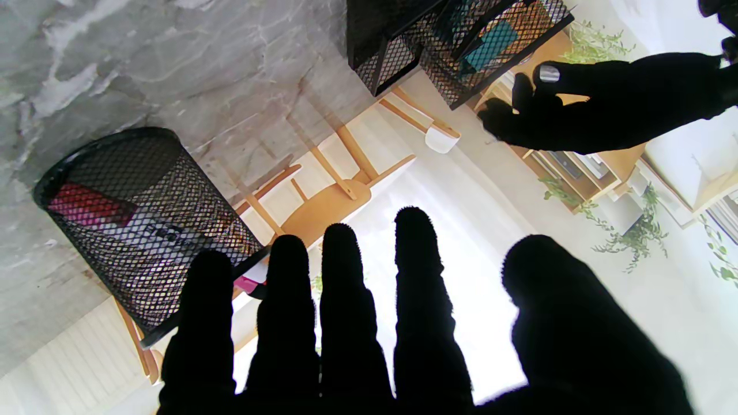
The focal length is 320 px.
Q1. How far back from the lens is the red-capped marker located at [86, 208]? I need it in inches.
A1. 6.3 inches.

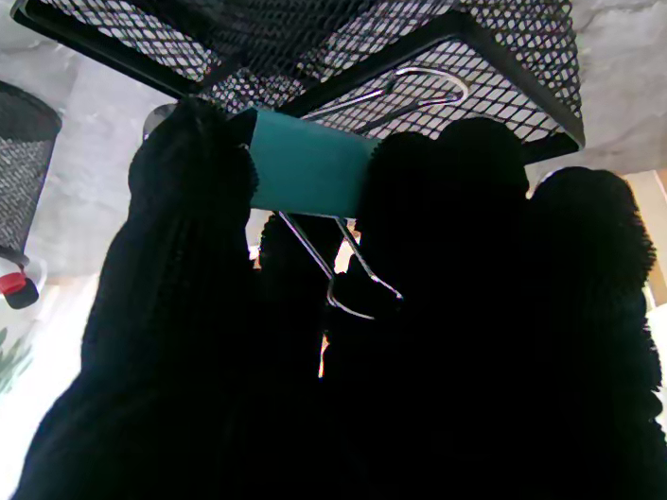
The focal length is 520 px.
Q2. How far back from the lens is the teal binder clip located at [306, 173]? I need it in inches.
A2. 4.8 inches.

